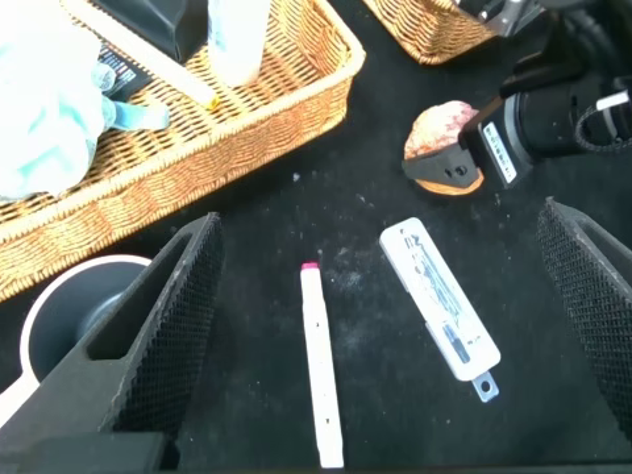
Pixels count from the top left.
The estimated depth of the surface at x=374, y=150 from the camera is 14.5 inches.
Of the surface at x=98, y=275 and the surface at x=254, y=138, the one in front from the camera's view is the surface at x=98, y=275.
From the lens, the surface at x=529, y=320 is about 12.8 inches away.
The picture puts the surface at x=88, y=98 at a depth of 10.7 inches.
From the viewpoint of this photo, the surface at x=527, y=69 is 10.0 inches away.
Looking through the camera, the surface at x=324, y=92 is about 12.5 inches away.
